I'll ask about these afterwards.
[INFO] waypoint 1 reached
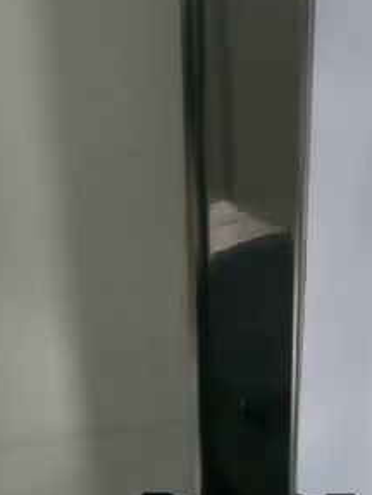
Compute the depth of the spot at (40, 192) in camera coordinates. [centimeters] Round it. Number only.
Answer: 11
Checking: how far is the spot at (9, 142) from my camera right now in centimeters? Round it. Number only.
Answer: 11
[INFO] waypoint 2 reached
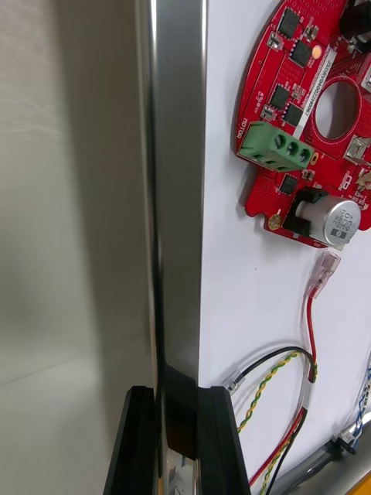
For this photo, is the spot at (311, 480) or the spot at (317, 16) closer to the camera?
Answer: spot at (317, 16)
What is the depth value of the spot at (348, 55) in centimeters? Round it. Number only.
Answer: 12
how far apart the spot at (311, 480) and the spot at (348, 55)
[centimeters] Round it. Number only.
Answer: 32
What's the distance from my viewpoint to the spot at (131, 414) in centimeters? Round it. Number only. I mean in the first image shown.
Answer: 13
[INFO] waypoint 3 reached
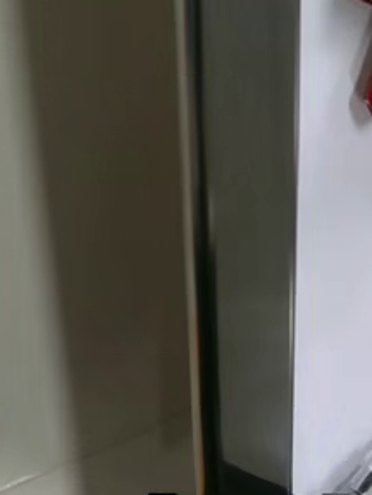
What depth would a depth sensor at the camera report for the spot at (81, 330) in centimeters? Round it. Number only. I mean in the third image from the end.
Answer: 12
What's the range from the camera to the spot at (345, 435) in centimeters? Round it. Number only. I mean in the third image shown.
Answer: 15
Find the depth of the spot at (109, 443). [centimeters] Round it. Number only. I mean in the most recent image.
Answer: 11
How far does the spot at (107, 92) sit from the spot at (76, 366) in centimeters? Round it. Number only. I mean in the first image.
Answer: 5
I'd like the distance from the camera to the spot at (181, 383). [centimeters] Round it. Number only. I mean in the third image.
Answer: 11
